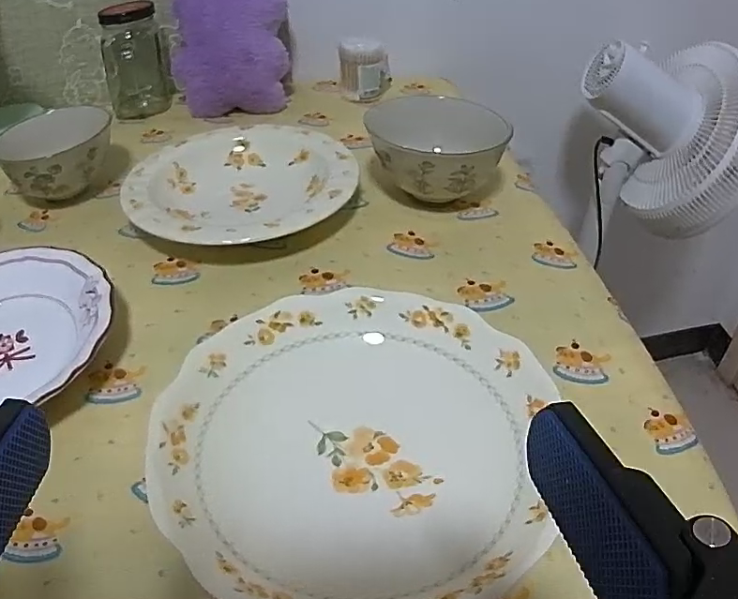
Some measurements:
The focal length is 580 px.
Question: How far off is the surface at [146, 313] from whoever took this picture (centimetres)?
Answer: 38.7 cm

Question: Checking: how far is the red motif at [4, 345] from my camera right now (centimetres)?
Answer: 34.6 cm

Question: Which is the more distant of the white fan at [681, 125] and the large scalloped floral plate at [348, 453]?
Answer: the white fan

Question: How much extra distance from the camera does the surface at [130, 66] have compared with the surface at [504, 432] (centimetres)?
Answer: 29.9 cm

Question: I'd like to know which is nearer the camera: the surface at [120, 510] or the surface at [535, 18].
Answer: the surface at [120, 510]

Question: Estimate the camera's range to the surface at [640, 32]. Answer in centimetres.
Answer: 77.5 cm

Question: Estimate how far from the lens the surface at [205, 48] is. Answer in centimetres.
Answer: 60.4 cm

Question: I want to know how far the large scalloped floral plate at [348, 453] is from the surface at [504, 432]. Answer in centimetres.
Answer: 8.5 cm

